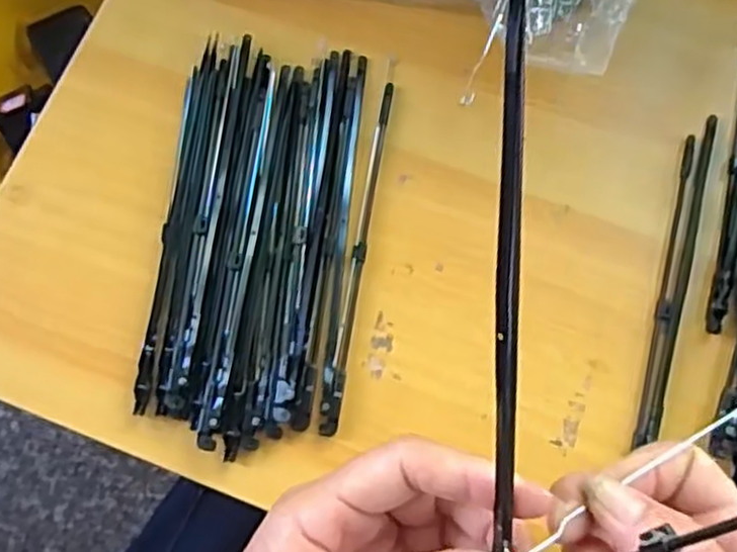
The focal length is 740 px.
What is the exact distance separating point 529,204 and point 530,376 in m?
0.08

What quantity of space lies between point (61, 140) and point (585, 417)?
0.28 meters

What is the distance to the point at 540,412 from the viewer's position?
33.5 centimetres

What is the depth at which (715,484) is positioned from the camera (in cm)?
25.1

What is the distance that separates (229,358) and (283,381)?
0.089 feet

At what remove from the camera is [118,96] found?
1.214 ft

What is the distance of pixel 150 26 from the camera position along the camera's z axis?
37.8cm

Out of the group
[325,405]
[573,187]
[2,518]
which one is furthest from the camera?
[2,518]

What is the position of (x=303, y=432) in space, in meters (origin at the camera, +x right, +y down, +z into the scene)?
(-0.029, 0.069, 0.329)

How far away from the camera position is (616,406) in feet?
1.09

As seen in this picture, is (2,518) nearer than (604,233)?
No

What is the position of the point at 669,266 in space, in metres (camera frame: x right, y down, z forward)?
(0.141, -0.005, 0.350)

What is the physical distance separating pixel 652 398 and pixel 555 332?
0.05m

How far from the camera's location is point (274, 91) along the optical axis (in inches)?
14.65

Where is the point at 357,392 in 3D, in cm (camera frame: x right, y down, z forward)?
(-0.5, 5.3, 33.3)

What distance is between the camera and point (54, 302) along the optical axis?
1.138 feet

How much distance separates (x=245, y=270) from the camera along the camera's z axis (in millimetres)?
343

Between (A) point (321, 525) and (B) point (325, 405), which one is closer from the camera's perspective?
(A) point (321, 525)

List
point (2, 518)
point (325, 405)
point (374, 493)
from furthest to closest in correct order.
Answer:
1. point (2, 518)
2. point (325, 405)
3. point (374, 493)

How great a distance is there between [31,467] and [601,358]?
0.71 metres

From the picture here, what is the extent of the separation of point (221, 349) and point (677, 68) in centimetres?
26.8

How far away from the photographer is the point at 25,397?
0.33 metres

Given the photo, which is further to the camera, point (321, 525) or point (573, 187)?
point (573, 187)
